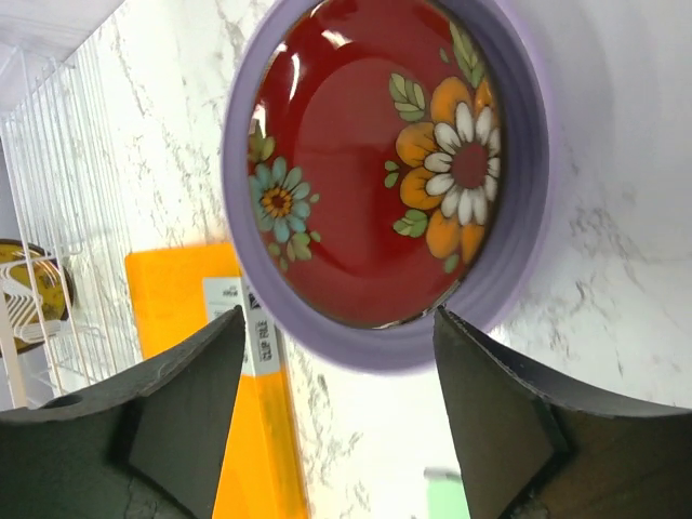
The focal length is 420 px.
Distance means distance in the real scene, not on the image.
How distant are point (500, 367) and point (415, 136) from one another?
0.12m

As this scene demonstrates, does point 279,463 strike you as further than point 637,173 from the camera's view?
Yes

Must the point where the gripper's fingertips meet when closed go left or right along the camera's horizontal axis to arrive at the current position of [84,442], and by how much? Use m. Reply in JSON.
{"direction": "left", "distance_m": 0.034}

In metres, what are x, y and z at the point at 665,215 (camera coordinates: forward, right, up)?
(0.149, 0.115, 0.016)

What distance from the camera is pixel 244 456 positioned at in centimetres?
34.5

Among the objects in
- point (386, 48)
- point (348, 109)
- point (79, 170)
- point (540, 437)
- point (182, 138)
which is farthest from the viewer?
point (79, 170)

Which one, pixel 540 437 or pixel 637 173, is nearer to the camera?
pixel 540 437

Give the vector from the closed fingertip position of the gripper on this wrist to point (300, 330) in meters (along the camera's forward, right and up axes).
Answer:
(0.099, -0.024, -0.020)

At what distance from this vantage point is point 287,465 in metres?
0.30

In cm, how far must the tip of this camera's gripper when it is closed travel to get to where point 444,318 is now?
3.7

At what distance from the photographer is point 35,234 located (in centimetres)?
66.1

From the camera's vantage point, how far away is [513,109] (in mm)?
160

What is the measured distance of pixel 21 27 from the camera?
0.40 metres

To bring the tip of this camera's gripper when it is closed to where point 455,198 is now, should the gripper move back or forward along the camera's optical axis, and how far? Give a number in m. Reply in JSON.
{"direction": "forward", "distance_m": 0.035}

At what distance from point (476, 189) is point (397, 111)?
52 mm

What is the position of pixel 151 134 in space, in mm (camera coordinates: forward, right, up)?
(376, -172, 113)

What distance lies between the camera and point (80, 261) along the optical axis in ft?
1.79

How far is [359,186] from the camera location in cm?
21.6

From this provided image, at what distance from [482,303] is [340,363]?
8.7 cm

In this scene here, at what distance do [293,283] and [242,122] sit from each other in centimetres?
10.1

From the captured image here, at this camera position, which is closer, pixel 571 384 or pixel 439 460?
pixel 571 384

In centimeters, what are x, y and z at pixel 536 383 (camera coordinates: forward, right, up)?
(8.2, 3.8, -2.4)

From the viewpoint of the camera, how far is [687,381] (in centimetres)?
15.3

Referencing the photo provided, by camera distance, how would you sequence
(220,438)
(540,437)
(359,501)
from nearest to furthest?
(540,437) → (220,438) → (359,501)

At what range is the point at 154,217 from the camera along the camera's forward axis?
0.40m

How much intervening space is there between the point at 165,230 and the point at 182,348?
12.18 inches

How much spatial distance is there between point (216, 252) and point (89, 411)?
25.5 cm
